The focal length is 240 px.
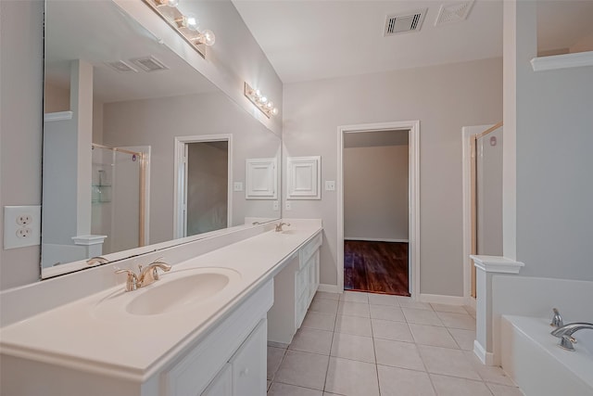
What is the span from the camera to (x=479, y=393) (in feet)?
4.46

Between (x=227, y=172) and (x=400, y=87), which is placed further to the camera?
(x=400, y=87)

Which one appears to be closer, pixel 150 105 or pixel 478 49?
pixel 150 105

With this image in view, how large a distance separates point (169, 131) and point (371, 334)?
2056 millimetres

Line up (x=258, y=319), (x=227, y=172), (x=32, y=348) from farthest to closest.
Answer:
(x=227, y=172) → (x=258, y=319) → (x=32, y=348)

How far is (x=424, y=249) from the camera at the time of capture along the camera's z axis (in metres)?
2.59

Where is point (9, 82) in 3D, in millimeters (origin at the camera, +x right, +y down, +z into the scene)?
(-764, -309, 636)

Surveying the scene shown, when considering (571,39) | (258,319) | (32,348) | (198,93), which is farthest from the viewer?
(571,39)

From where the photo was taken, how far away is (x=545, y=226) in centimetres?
151

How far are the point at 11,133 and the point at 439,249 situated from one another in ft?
10.1

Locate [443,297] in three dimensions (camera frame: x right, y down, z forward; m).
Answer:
(1.57, 1.06, 2.54)

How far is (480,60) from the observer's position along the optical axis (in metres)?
2.48

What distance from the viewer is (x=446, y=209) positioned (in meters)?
2.54

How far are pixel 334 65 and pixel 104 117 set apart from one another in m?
2.34

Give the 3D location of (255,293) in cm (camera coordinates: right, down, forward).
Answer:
(-17, 39, 96)

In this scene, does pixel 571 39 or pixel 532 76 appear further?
pixel 571 39

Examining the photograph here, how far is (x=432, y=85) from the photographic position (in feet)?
8.52

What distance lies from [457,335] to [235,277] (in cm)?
200

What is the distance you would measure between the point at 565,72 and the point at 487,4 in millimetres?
783

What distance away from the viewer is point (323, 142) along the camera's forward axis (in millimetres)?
2850

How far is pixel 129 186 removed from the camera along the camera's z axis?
1044 millimetres

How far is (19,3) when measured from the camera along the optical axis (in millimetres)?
659

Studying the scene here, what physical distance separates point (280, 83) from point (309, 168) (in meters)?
1.10
